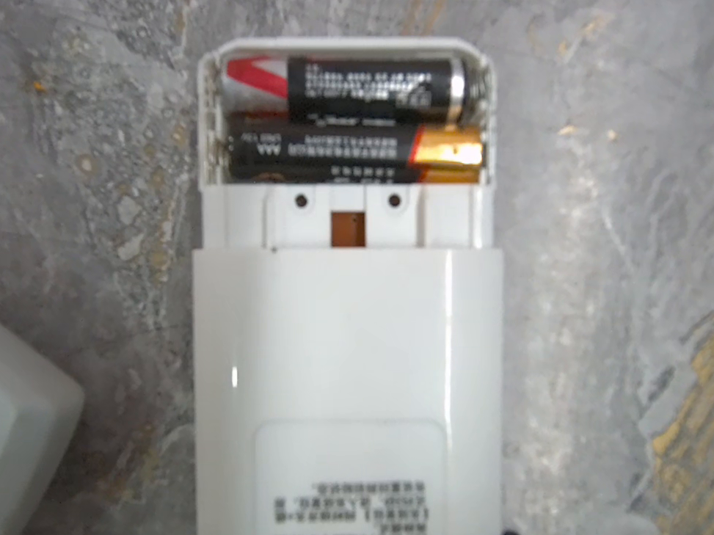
viewer distance to the battery @ (311, 88) (millimeters): 85
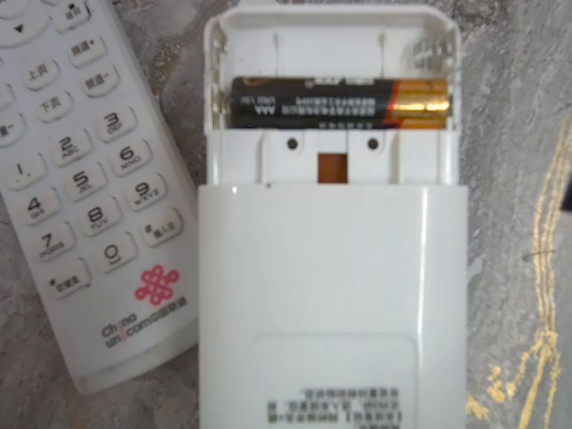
viewer distance to the white remote (millimeters): 121
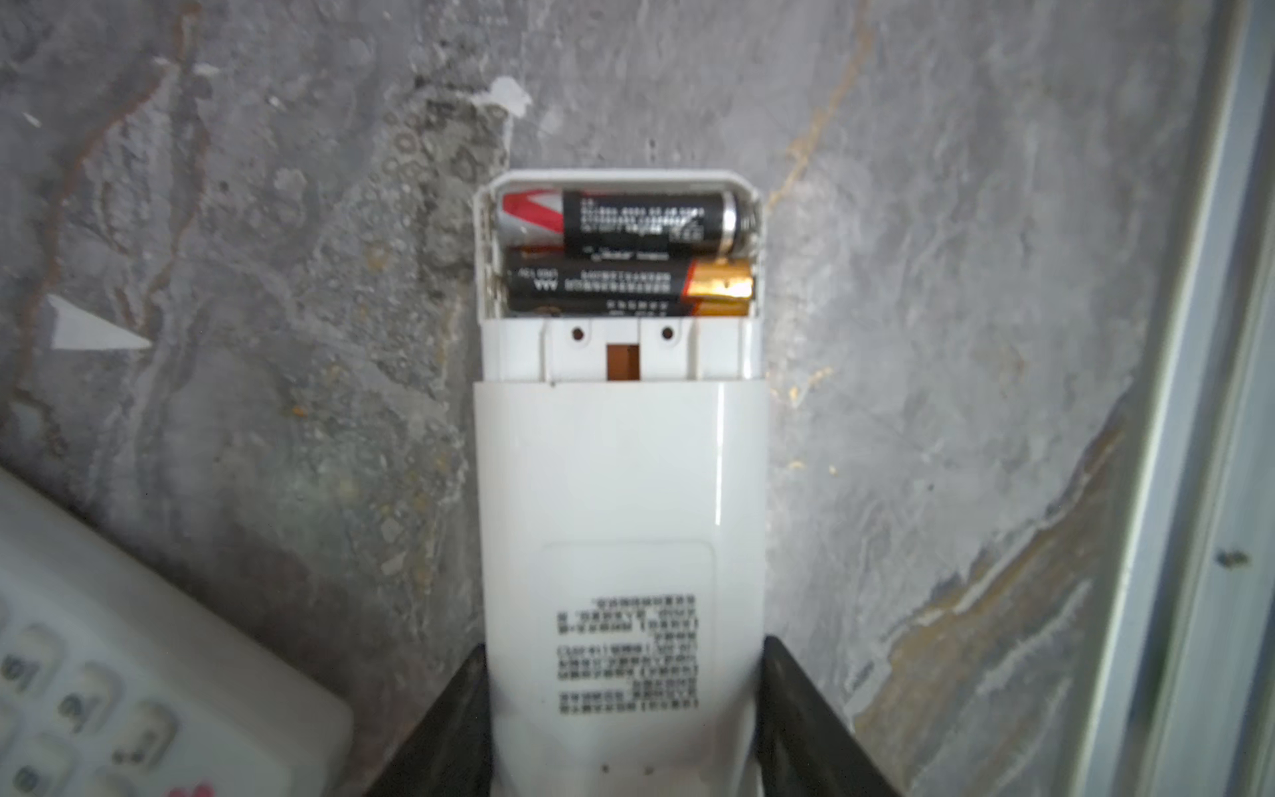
viewer distance to the white remote @ (148, 704) (millimeters): 73
